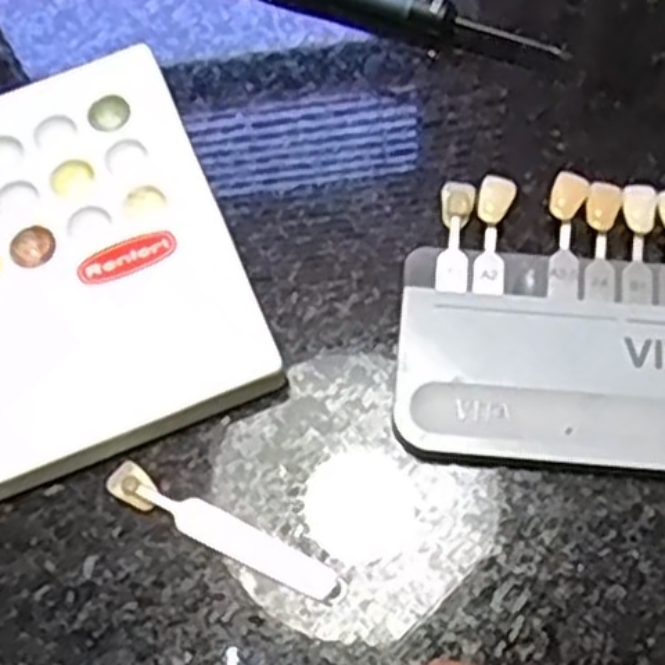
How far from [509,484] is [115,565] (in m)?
0.09

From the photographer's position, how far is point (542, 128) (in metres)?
0.25

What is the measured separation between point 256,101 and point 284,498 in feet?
0.34

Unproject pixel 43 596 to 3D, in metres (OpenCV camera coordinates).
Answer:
(-0.062, 0.057, 0.215)

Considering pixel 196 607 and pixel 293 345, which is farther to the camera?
pixel 293 345

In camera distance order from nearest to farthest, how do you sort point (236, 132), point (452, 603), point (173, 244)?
point (452, 603) → point (173, 244) → point (236, 132)

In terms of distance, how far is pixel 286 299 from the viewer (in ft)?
0.78

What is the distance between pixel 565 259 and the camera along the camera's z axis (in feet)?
0.76

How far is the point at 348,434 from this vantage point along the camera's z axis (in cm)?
22.4

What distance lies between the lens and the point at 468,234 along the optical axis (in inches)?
9.30

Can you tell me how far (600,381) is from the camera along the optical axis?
0.22 metres

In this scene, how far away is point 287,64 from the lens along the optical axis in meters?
0.26

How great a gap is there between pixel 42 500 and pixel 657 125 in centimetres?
17.2

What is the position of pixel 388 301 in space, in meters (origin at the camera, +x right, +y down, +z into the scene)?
(0.013, -0.007, 0.235)

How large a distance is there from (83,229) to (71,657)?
0.10 meters

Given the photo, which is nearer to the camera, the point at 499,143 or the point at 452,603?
the point at 452,603

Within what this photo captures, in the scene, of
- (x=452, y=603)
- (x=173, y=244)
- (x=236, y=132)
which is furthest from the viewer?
(x=236, y=132)

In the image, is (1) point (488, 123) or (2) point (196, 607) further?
(1) point (488, 123)

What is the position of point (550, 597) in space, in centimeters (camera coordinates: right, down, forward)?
(4.6, 5.6, 20.8)

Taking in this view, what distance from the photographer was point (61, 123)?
247 mm

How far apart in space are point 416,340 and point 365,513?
40 mm

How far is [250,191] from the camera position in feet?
0.82
